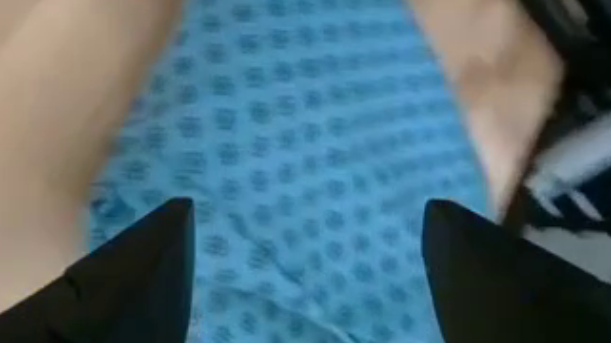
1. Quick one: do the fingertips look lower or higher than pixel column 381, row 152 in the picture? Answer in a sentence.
In the picture, the fingertips appear lower than pixel column 381, row 152.
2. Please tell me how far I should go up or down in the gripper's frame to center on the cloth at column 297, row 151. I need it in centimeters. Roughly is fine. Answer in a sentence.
It's 6 cm down.
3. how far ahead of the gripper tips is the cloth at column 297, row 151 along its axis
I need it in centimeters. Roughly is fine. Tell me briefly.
Roughly 18 cm.
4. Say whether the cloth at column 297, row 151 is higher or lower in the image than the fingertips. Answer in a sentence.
The cloth at column 297, row 151 is higher in the image.
